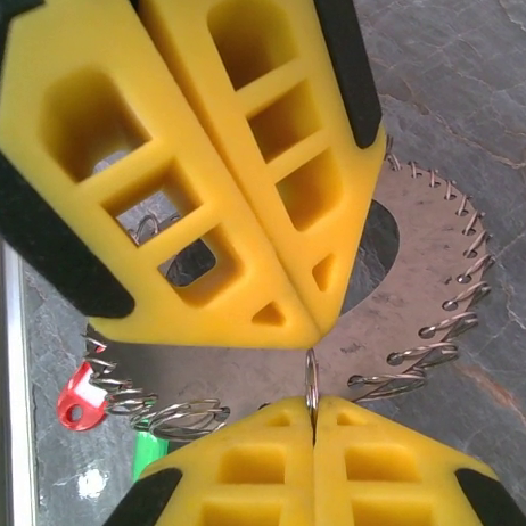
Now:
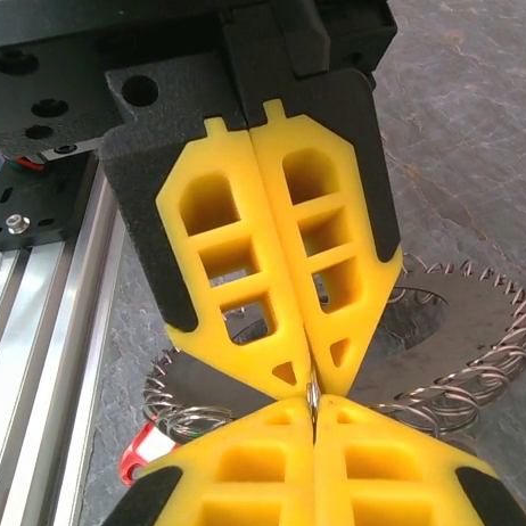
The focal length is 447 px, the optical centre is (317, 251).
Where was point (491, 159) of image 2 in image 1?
[426, 20]
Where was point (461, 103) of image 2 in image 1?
out of view
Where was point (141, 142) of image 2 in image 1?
moved
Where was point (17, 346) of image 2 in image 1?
out of view
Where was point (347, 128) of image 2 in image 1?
moved
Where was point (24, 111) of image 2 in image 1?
out of view
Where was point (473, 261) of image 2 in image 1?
[417, 139]
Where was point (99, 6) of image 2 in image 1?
out of view
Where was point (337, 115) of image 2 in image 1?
out of view
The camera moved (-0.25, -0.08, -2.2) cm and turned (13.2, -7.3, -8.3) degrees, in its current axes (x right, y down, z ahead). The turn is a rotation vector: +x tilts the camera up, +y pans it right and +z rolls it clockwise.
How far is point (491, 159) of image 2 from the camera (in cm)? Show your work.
Same point in image 1: (426, 20)
Lens distortion: small
Without the rotation = (426, 20) rotated by (-13.2, 7.3, 8.3) degrees = (501, 152)
Disparity in x = 501 - 491 = 10 px
Pixels from centre = 501 - 317 = 184 px
Depth = (focal length * move right - pixels from centre * move ahead) / disparity = (447 * (-0.25) - 184 * (-2.2)) / 10 = (-111.75 - (-404.8)) / 10 = 293.05 / 10 = 29.3 cm
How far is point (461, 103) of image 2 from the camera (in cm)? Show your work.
Same point in image 1: out of view, so can't triangulate
Depth ≈ 33.1 cm
